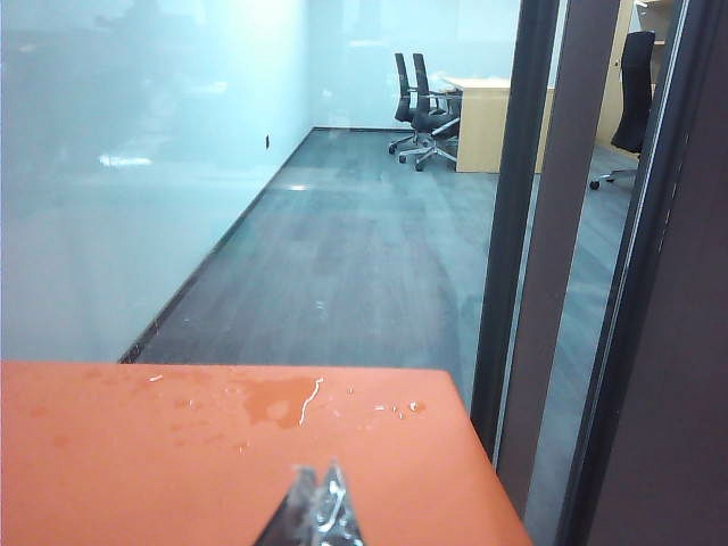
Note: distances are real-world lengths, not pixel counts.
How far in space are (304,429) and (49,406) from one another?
225mm

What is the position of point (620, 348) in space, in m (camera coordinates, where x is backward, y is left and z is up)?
(-0.513, -0.247, -0.076)

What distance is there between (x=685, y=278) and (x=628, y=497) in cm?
25.1

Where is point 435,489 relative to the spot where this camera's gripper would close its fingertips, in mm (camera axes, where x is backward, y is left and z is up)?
(-281, -56, -121)

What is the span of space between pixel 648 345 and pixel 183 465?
1.390 feet

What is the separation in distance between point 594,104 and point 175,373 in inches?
17.35

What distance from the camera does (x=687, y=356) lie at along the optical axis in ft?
1.516

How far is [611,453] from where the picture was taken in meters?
0.552

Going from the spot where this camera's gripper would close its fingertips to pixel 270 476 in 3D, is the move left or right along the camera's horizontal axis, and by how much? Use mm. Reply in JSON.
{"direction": "left", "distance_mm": 66}

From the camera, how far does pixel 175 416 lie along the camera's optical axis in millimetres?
446

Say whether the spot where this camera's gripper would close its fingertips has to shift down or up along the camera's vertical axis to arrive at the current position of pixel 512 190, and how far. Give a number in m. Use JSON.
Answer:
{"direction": "up", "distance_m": 0.120}

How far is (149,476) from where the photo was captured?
382 mm

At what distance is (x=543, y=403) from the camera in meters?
0.486

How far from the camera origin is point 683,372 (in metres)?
0.467

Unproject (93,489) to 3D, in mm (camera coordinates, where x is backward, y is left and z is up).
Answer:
(-368, 196, -155)

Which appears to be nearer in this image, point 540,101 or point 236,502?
point 236,502

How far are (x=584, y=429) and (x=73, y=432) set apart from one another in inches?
19.89

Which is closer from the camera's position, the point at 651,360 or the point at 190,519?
the point at 190,519

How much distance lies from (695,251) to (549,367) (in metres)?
0.157

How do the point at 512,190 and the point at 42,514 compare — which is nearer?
the point at 42,514

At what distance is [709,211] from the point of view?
430mm

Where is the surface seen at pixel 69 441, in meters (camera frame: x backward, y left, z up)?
(-0.414, 0.239, -0.136)

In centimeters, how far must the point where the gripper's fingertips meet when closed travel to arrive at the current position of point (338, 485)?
30.8

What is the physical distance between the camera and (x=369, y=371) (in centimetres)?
51.5

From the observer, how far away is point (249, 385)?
19.25 inches
